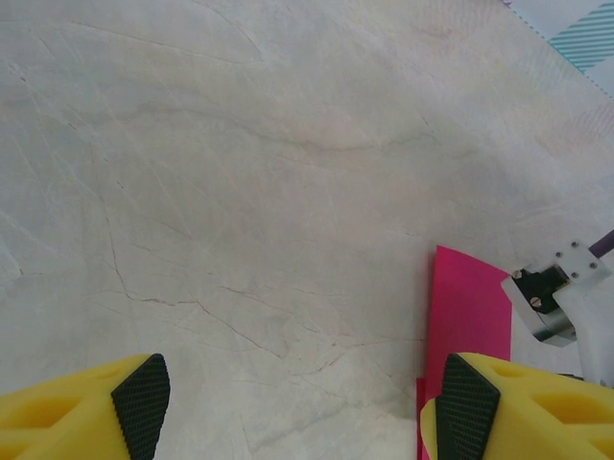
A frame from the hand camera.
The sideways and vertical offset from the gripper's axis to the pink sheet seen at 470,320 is 5 inches right and 5 inches down.
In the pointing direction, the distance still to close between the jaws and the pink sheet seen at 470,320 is 7 inches.
